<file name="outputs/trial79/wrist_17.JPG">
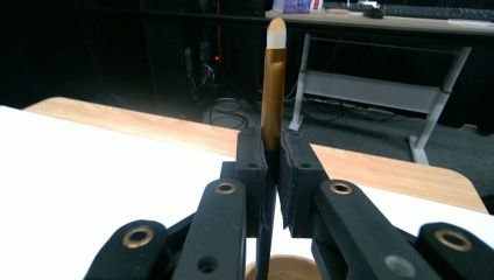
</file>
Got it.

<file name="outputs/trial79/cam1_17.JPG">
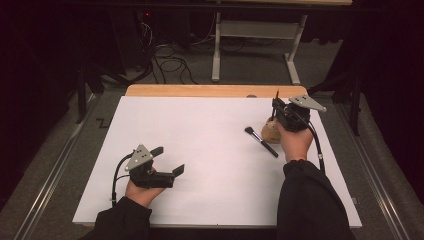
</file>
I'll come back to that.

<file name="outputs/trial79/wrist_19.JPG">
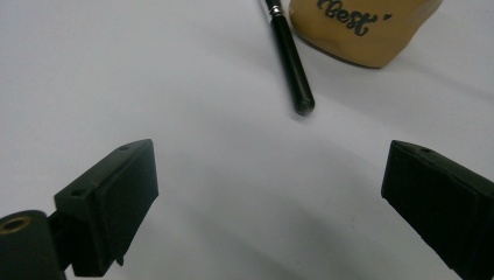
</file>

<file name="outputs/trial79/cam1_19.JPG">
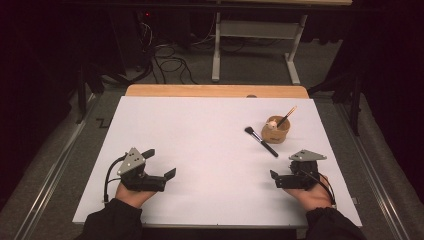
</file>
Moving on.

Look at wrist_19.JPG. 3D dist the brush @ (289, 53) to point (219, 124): 0.06 m
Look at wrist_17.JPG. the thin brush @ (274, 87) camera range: 0.09 m
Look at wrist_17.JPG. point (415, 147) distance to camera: 1.49 m
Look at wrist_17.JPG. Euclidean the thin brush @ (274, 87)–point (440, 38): 0.97 m
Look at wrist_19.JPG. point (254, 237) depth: 0.12 m
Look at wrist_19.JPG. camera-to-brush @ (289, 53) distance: 0.16 m
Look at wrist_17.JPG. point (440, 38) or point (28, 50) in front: point (440, 38)
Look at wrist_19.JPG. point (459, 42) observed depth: 0.18 m
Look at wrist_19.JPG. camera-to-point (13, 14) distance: 0.18 m
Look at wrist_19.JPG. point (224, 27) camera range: 0.18 m
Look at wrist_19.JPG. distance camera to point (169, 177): 0.13 m
